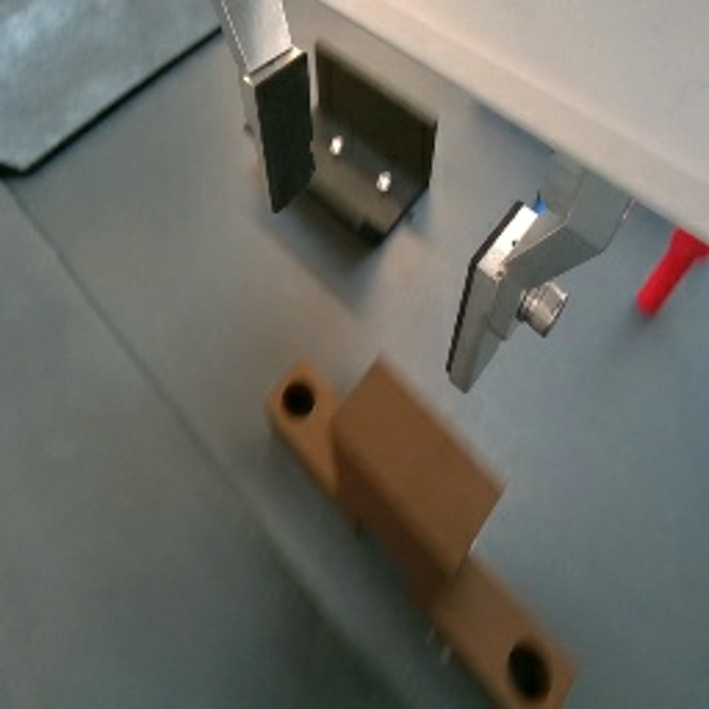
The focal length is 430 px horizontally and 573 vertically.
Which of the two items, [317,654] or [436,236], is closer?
[317,654]

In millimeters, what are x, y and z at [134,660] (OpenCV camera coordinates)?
(-80, 87, 162)

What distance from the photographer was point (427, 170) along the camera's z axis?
33.2cm

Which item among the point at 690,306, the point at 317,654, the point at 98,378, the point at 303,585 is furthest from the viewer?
the point at 690,306

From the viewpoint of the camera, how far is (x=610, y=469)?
0.25 metres

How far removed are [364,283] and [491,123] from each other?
17.3 cm

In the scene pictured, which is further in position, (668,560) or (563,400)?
(563,400)

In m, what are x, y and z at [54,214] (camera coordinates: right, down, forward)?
(-0.240, -0.086, 0.350)

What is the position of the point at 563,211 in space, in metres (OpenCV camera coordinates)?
(0.046, -0.022, 0.090)

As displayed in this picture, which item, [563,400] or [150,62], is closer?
[563,400]

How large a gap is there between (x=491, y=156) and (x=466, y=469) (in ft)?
0.88

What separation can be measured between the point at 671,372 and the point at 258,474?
268 mm

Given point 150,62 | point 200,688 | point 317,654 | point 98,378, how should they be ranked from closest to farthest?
1. point 200,688
2. point 317,654
3. point 98,378
4. point 150,62

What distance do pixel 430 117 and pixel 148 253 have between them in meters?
0.22

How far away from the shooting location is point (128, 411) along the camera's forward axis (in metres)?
0.25

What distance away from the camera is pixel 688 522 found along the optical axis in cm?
24.1

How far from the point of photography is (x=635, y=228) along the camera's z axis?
1.066ft

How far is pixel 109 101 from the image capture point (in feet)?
1.30

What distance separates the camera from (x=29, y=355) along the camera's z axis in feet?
0.79

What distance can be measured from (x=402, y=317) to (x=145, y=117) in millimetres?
283

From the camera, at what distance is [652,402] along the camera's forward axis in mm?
270

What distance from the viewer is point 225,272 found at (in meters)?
0.32

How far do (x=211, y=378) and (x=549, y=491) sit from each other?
21.6cm
